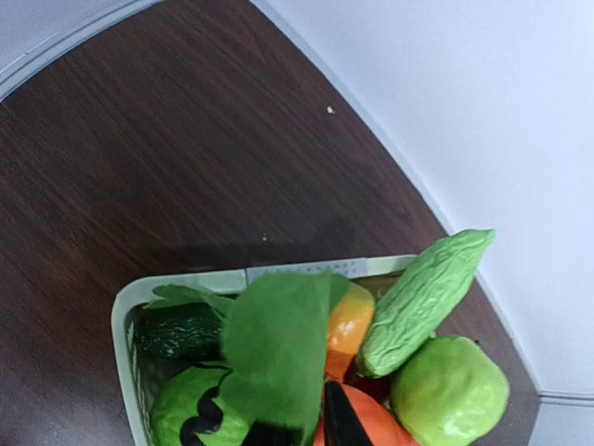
Question: Which horizontal direction does the leaf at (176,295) take toward the long bumpy green gourd in this image, right or left?
Answer: right

Question: Is the gripper's fingertip position past the leaf after moving 3 inches forward? Write 1 for yes and 0 for no.
Answer: 1

Question: Say the robot moves its gripper 8.2 inches forward in the direction it's pointing. Would the fingertips end up past where they'd be level with the long bumpy green gourd? Write 1 for yes and 0 for no.
Answer: 1

